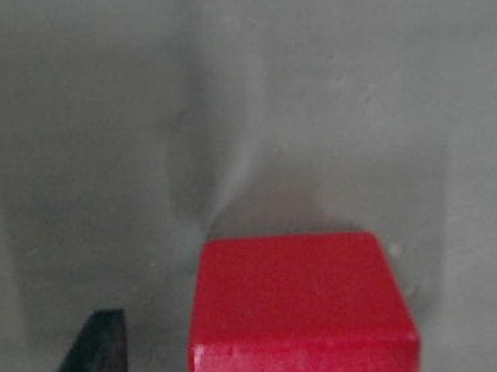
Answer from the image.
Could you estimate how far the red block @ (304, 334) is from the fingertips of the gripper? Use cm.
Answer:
0.5
